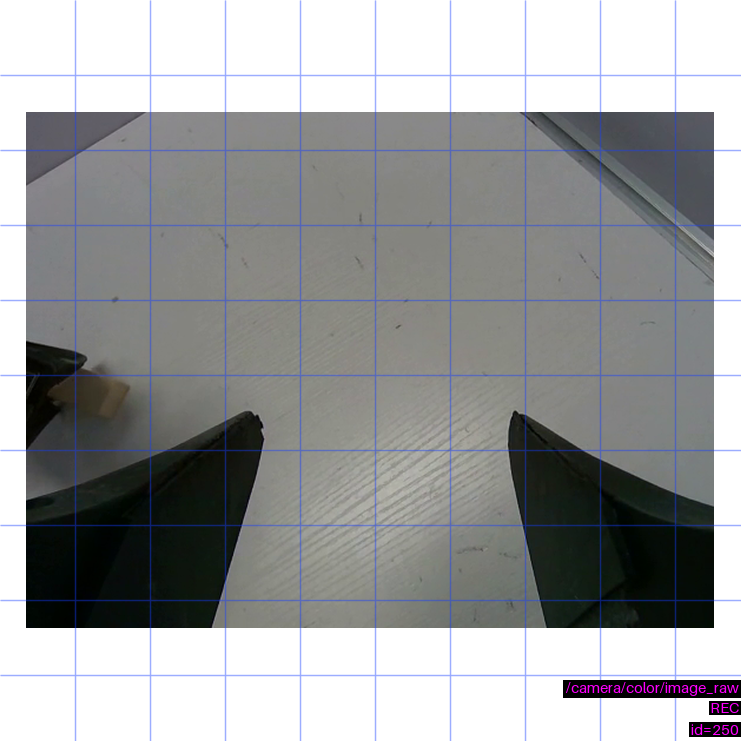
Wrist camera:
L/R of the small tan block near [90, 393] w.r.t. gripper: left
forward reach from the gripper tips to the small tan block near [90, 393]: 13.2 centimeters
